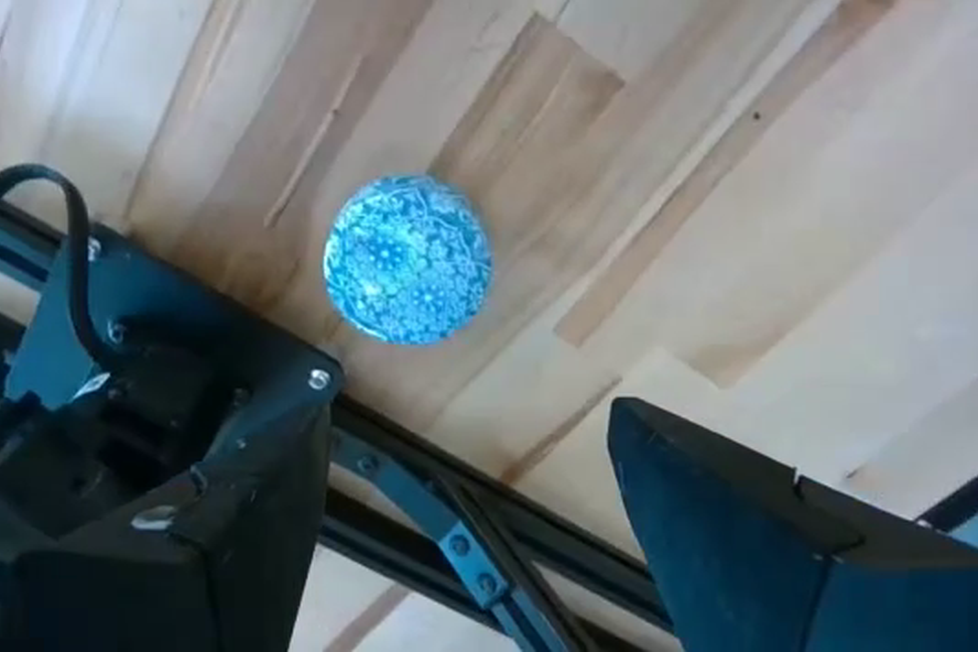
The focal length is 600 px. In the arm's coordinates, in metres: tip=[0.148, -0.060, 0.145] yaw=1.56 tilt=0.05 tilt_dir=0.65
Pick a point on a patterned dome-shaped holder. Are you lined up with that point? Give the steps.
Patterned dome-shaped holder: at (407, 251)
Spot straight below the gripper: (433, 259)
Error right in the picture: about -0.009 m
Error up in the picture: about 0.002 m
Picture right, in the arm's axes = (cos(yaw), sin(yaw)) = (cos(1.56), sin(1.56)) = (0.011, 1.000)
Picture up, in the arm's axes = (-sin(yaw), cos(yaw)) = (-1.000, 0.011)
Move = error right * picture right + error up * picture up = -0.009 * (0.011, 1.000) + 0.002 * (-1.000, 0.011) = (-0.002, -0.009) m
Goal = tip + move = (0.148, -0.060) + (-0.002, -0.009) = (0.146, -0.069) m
Length of the move = sqrt((-0.002)^2 + (-0.009)^2) = 0.009 m
Lined up (within 0.02 m)? 0.009 < 0.02, so yes
